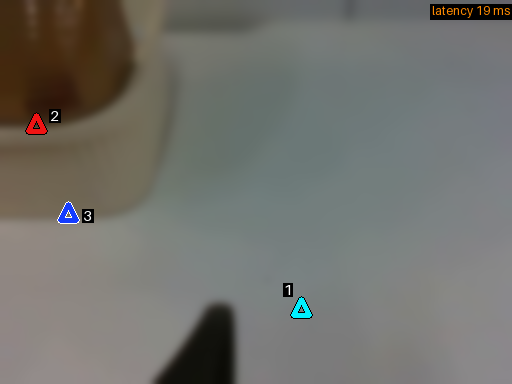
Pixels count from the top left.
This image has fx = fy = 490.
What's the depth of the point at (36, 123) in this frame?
38.1 cm

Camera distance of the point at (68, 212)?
48.3 cm

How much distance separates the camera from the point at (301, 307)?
41.4 cm

